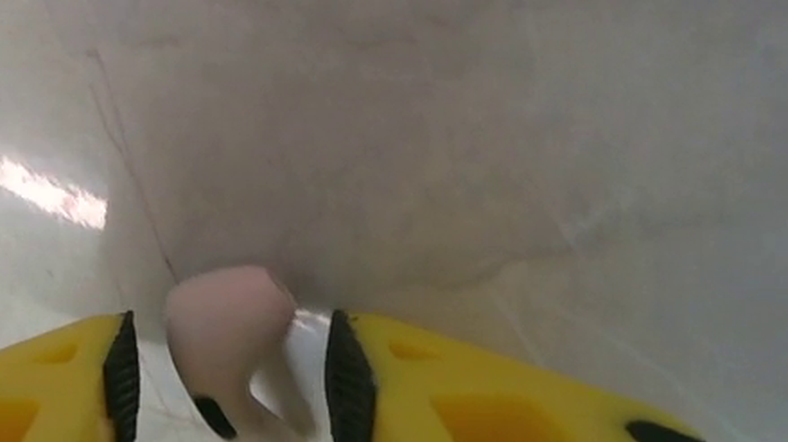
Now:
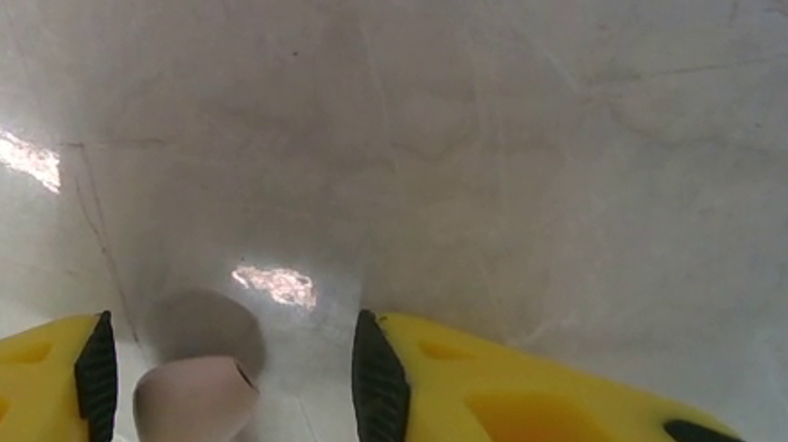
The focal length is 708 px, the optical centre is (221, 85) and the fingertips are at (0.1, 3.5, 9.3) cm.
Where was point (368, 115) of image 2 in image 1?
out of view
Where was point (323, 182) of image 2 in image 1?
[344, 64]
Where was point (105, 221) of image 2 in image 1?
[125, 134]
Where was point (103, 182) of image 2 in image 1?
[120, 91]
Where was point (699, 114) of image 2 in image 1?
out of view
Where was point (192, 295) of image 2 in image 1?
[220, 205]
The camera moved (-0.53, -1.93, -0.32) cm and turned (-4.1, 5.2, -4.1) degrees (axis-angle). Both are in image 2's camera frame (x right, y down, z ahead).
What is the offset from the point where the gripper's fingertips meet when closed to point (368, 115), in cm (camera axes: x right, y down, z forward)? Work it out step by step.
Match in image 1: out of view, so can't triangulate
Depth ≈ 8.3 cm
Right of the camera = (x - centre x) · depth / focal length = (368 - 221) · 8.3 / 708 = 1.7 cm
Down from the camera = (y - centre y) · depth / focal length = (115 - 85) · 8.3 / 708 = 0.4 cm
From the fingertips = (right, down, depth) - fingertips = (1.7, 0.4, 8.3) - (0.1, 3.5, 9.3) = (1.6, -3.1, -1.0) cm
Between the fingers? no
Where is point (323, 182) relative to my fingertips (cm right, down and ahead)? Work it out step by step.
Match in image 1: (344, 64)
Lens distortion: small
With the camera's turn undone = (344, 64) rotated by (4.1, -5.2, 4.1) degrees = (282, 20)
Shift in y = 20 - 182 = -162 px
Pixels from centre = 20 - 85 = -65 px
Depth = (focal length · move down - pixels from centre · move ahead) / shift = (708 · (-1.93) - (-65) · (-0.32)) / (-162) = (-1366.44 - 20.8) / (-162) = -1387.24 / (-162) = 8.6 cm
Right of the camera = (x - centre x) · depth / focal length = (323 - 221) · 8.6 / 708 = 1.2 cm
Down from the camera = (y - centre y) · depth / focal length = (182 - 85) · 8.6 / 708 = 1.2 cm
From the fingertips = (right, down, depth) - fingertips = (1.2, 1.2, 8.6) - (0.1, 3.5, 9.3) = (1.1, -2.3, -0.7) cm
Between the fingers? no
